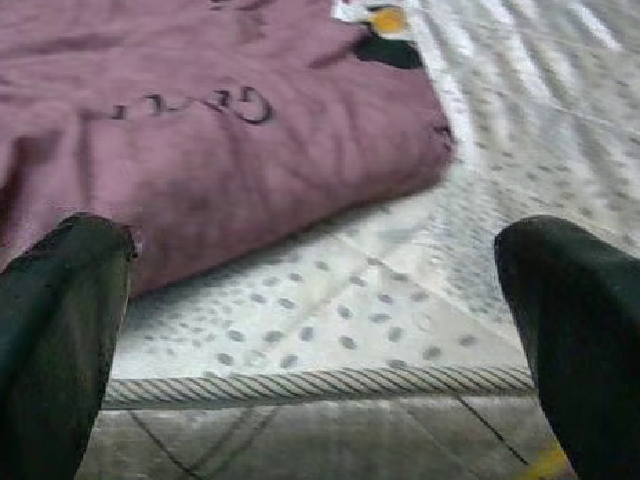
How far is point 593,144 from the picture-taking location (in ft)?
1.268

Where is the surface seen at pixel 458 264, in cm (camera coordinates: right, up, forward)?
(7.3, -1.3, 30.9)

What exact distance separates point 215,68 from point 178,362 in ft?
0.597

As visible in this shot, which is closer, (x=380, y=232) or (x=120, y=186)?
(x=120, y=186)

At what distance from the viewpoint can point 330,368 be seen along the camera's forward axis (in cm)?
26.3

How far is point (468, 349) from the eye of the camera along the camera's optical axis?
270 mm

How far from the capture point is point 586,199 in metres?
0.346

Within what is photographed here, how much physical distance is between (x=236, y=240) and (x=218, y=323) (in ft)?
0.140

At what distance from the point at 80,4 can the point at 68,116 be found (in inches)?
14.45

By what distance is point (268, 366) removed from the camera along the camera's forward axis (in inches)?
10.39

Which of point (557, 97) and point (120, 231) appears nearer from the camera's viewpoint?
point (120, 231)

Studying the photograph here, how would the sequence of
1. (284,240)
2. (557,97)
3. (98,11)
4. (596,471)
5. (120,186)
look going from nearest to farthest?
(596,471) → (120,186) → (284,240) → (557,97) → (98,11)

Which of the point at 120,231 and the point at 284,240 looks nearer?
the point at 120,231

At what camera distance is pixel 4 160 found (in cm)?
24.1

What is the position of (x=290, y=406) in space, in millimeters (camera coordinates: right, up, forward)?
(-14, -73, 254)

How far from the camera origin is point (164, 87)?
32.9 cm

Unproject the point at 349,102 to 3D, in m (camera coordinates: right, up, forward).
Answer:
(0.017, 0.082, 0.336)

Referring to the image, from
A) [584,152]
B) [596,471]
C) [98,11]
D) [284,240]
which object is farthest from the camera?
[98,11]

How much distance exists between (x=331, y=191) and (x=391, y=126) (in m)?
0.059

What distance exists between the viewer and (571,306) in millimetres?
82

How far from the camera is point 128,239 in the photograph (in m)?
0.100

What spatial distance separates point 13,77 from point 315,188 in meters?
0.288

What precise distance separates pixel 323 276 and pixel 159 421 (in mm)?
108
